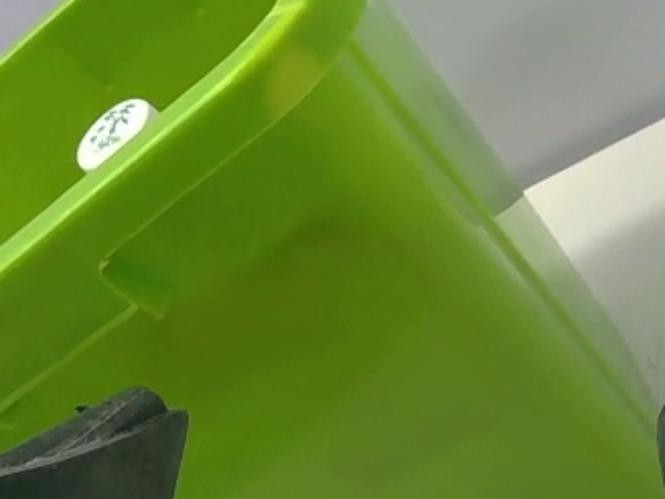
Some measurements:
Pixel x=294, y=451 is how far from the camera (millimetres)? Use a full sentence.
The camera sees pixel x=294, y=451 at a depth of 360 mm.
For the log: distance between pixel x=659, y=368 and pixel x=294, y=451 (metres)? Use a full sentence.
Measured in 3D, the distance from pixel x=659, y=368 to pixel x=294, y=451 is 0.306 m.
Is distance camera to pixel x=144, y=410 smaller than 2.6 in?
no
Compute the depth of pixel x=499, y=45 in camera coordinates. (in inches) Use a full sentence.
The z-distance from the camera to pixel x=499, y=45 is 27.8 in.
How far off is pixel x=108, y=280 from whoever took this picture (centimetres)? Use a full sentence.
In camera coordinates, pixel x=108, y=280 has a depth of 28.1 cm.
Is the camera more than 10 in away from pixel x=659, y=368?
yes
